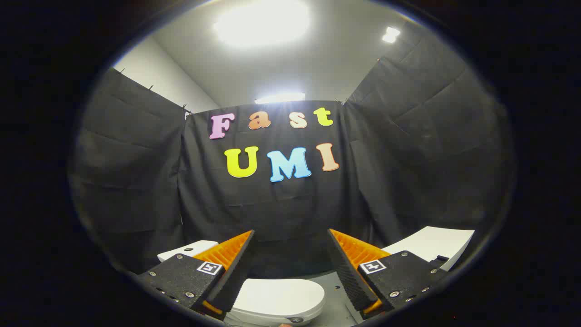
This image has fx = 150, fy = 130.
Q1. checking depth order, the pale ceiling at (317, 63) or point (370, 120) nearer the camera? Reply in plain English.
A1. The nearer one is point (370, 120).

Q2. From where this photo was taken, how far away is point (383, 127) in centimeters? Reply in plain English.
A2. I'd say 91 centimetres.

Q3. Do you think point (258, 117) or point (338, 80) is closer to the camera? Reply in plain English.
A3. Point (258, 117) is nearer the lens.

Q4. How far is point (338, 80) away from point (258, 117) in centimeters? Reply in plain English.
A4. Somewhere around 237 centimetres.

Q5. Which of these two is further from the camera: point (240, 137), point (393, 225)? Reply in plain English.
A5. Point (240, 137) is the more distant one.

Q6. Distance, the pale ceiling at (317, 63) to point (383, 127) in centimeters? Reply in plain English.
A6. ~232 centimetres

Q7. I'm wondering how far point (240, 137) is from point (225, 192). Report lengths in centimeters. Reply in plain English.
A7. About 62 centimetres, straight-line.

